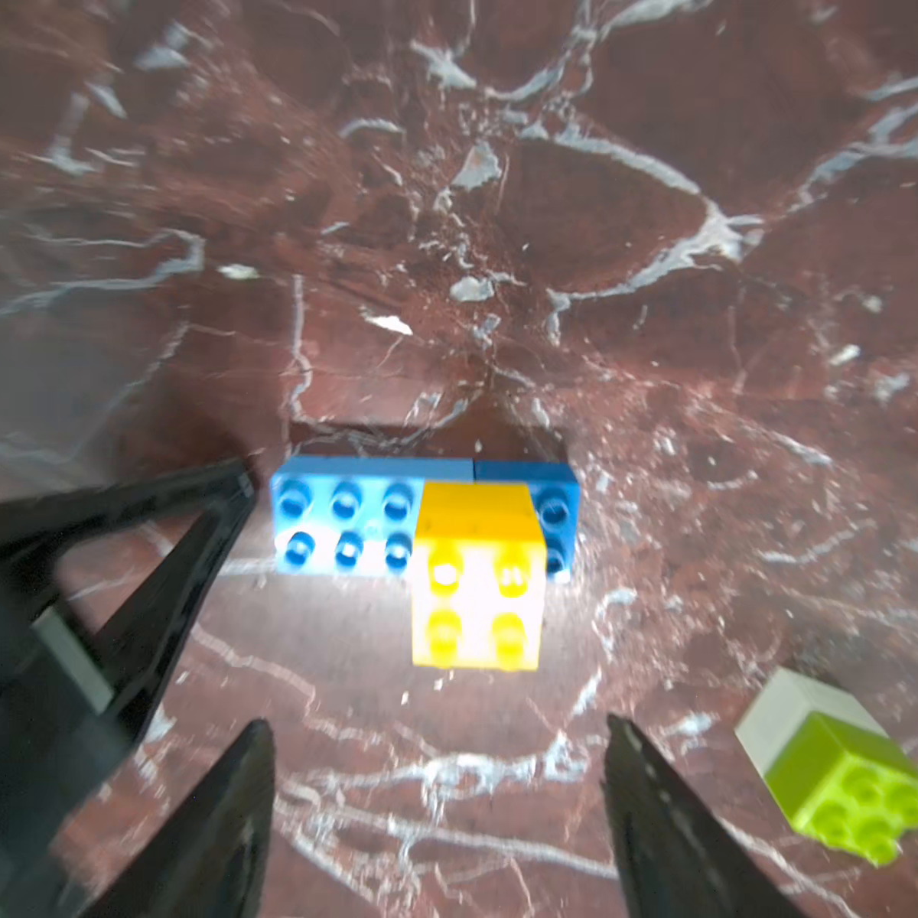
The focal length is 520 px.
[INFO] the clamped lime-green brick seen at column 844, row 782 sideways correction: Right by 0.127 m.
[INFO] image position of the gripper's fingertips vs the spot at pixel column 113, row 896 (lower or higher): Higher.
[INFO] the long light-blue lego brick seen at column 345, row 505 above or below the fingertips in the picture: Above.
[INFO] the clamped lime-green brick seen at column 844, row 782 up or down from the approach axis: Down.
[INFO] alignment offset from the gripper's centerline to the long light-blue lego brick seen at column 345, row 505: Left by 0.031 m; up by 0.002 m.
